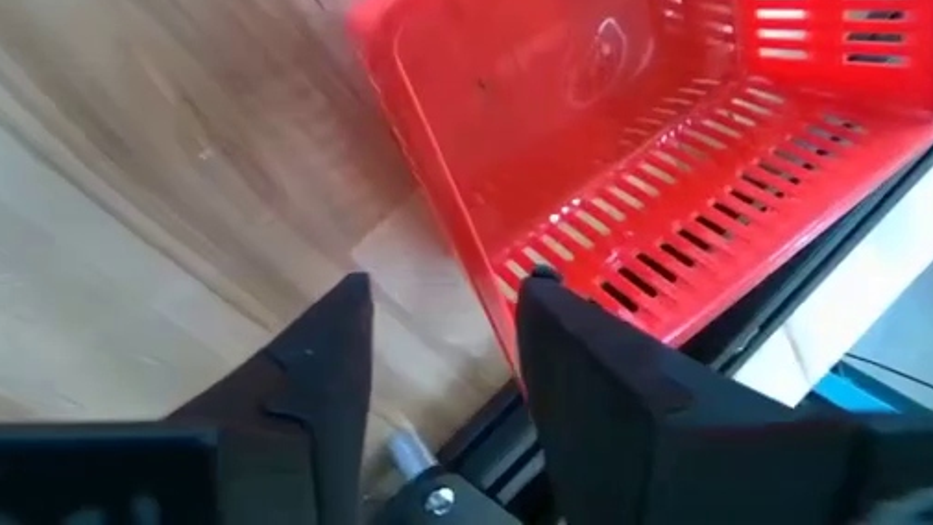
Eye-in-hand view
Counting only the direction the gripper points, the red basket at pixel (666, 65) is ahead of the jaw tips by 9.8 cm.
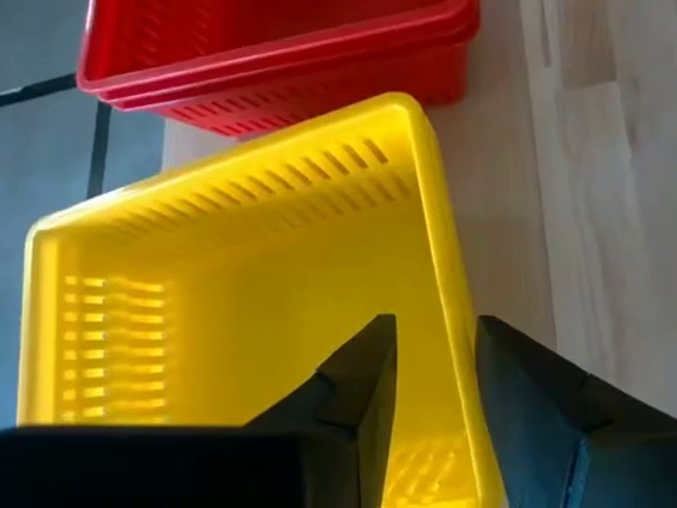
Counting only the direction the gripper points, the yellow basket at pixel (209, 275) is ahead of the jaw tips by 12.3 cm.
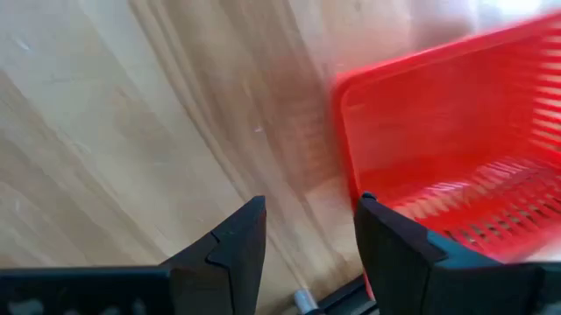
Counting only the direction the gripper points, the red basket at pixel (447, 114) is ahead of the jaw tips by 7.8 cm.
